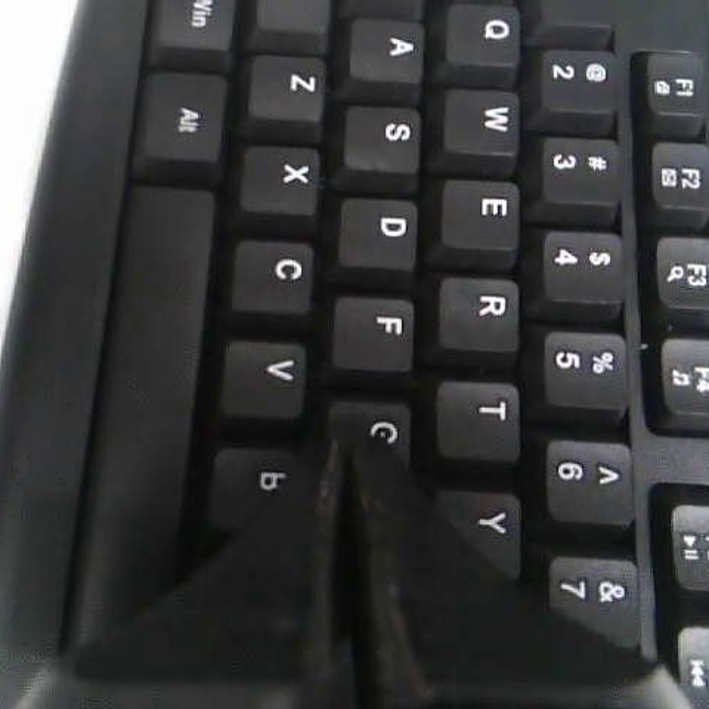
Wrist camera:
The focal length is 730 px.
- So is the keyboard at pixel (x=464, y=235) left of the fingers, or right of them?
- Right.
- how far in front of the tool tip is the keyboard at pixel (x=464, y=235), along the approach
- 0.031 m.
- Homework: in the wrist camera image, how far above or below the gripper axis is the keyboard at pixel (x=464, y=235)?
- 0.042 m up.
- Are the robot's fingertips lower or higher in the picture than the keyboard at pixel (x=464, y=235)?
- Lower.
